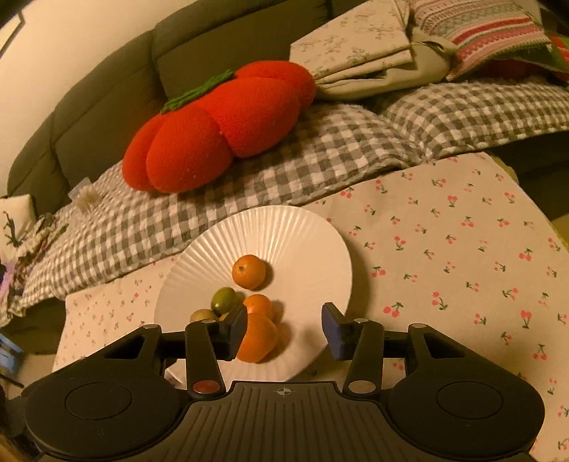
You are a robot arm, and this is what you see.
Judging by eye, the white ribbed plate located at x=305, y=242 is 26.7 centimetres from the camera.
Judging by eye, the large orange located at x=257, y=337 is 19.3 centimetres from the camera.
Judging by eye, the spot at x=347, y=36 is 40.3 centimetres from the camera.
Judging by eye, the spot at x=392, y=377 is 16.7 centimetres from the camera.
